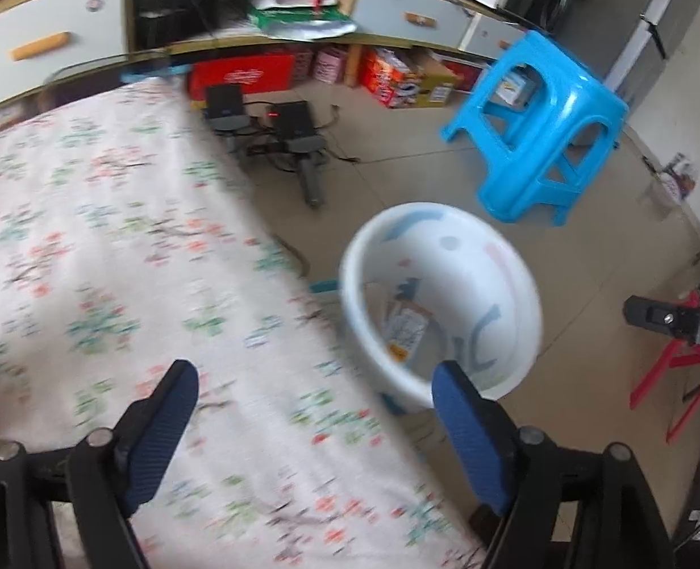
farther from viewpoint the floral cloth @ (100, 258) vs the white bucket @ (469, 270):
white bucket
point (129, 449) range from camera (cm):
6
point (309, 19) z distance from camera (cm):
64
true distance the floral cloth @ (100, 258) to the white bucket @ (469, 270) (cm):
34
